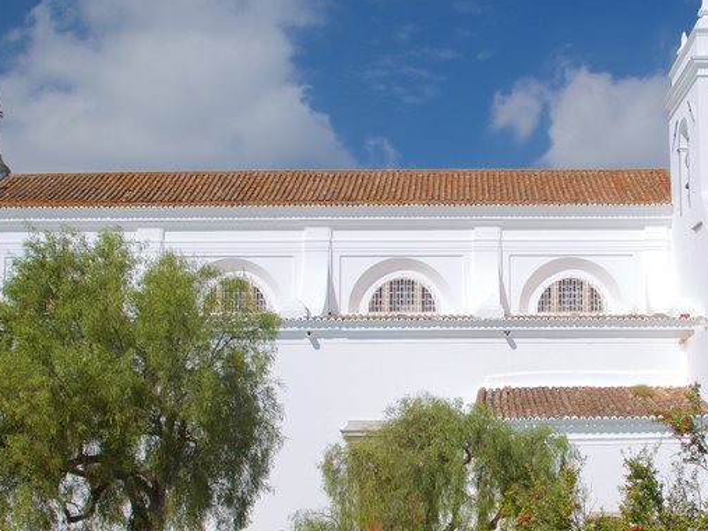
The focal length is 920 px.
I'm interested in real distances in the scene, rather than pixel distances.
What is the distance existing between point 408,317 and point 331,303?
2299 millimetres

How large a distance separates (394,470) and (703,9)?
541 inches

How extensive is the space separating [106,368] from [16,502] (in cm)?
206

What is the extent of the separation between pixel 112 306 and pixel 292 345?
770 cm

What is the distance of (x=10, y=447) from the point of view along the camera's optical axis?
12649 millimetres

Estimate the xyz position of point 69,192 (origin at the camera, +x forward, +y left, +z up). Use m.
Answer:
(24.34, 7.06, 1.81)

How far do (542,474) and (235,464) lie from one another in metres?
4.53

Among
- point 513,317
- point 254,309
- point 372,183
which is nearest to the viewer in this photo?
point 254,309

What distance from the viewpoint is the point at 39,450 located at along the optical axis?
12574 mm

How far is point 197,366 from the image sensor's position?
13.6 metres

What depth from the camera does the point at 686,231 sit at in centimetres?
2050

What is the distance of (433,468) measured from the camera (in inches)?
491

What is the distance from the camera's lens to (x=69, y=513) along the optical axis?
13.4 m

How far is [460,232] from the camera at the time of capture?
22.4 m

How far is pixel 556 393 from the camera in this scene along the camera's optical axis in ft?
61.9

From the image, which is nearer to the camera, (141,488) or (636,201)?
(141,488)

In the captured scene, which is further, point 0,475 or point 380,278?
point 380,278

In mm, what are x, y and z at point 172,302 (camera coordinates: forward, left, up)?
(13464, 2533, -535)

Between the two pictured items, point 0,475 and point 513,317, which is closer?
point 0,475

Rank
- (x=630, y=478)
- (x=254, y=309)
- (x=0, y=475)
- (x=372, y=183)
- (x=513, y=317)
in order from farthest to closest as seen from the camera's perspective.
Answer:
(x=372, y=183)
(x=513, y=317)
(x=254, y=309)
(x=0, y=475)
(x=630, y=478)

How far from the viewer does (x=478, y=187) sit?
23711 millimetres

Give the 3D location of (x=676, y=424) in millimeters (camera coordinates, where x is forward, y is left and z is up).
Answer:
(10171, -3699, -1820)

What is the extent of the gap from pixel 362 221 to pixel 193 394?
1017 centimetres
